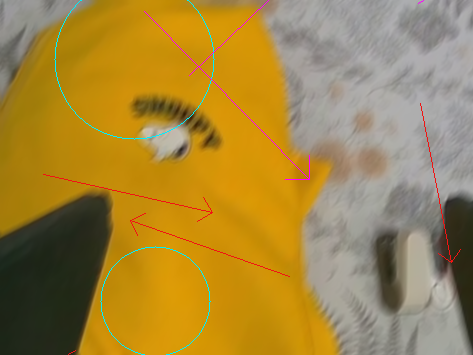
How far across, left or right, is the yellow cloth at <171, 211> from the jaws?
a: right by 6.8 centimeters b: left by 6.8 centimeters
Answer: b: left by 6.8 centimeters
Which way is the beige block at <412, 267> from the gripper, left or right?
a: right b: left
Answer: a: right
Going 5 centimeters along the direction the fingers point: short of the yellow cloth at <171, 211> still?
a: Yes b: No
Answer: a: Yes
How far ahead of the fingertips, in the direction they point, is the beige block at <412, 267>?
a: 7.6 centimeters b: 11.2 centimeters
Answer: b: 11.2 centimeters
